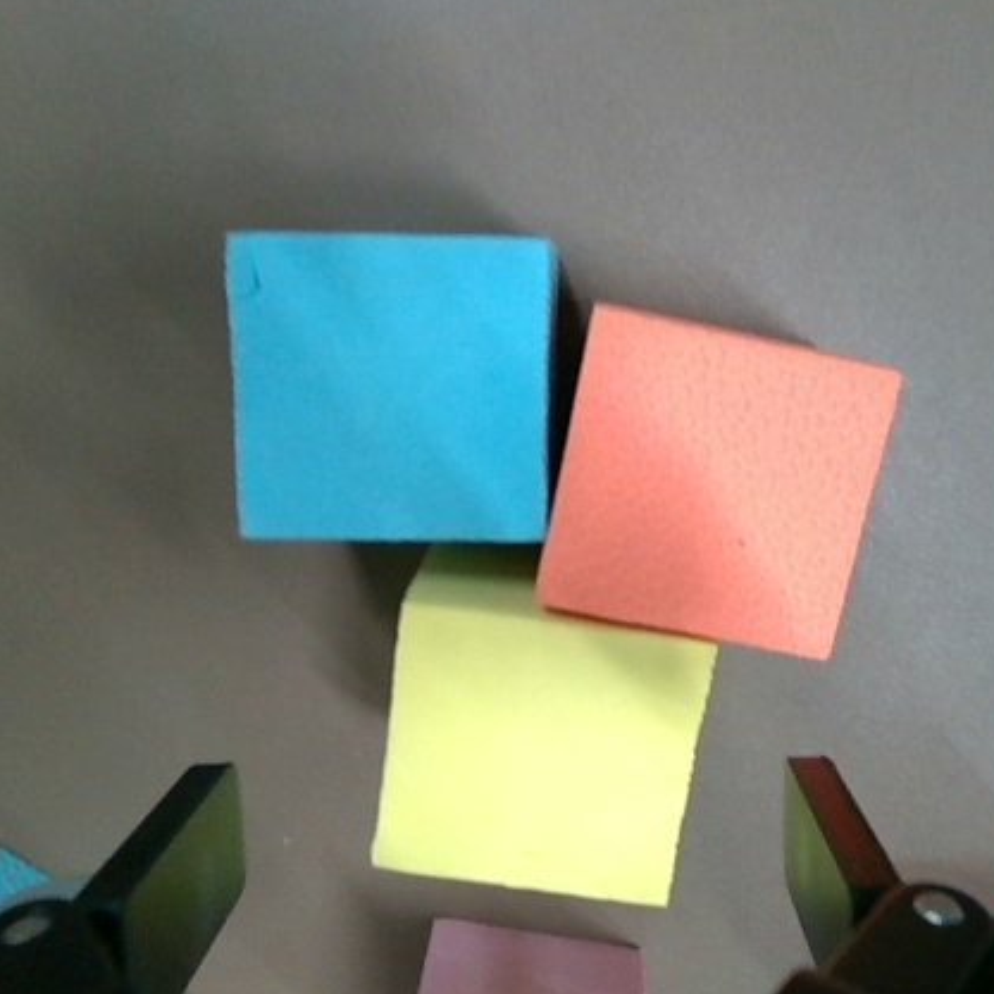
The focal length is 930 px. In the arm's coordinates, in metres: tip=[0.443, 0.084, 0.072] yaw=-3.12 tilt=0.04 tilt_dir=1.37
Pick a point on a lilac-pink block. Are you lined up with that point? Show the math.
Lilac-pink block: at (477, 961)
Going straight down, the gripper lands at: (521, 712)
Gap right in the picture ~ -0.018 m
Gap up in the picture ~ -0.100 m
Picture right, in the arm's axes = (cos(yaw), sin(yaw)) = (cos(-3.12), sin(-3.12)) = (-1.000, -0.022)
Picture up, in the arm's axes = (-sin(yaw), cos(yaw)) = (0.022, -1.000)
Move = gap right * picture right + gap up * picture up = -0.018 * (-1.000, -0.022) + (-0.100) * (0.022, -1.000) = (0.016, 0.100) m
Target = tip + move = (0.443, 0.084) + (0.016, 0.100) = (0.459, 0.184) m
Distance to move = sqrt(0.016**2 + 0.100**2) = 0.101 m
Lined up (within 0.02 m)? 0.101 >= 0.02, so no
